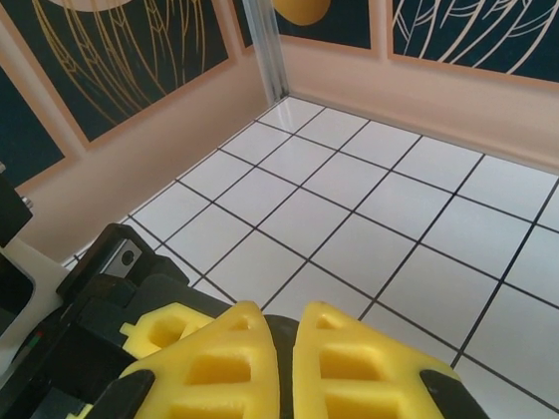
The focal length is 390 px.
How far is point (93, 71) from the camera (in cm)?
59.9
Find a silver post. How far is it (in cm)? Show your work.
Position in the image: (255, 21)
Endpoints: (248, 23), (275, 18)
Size in pixels = sqrt((275 - 248)^2 + (23 - 18)^2) = 27 px
Physical size: about 5.5 cm
Depth = focal length * physical size / size in pixels = 390 * 5.5 / 27 = 79.4 cm
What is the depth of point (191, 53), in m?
0.709
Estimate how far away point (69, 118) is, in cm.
59.7
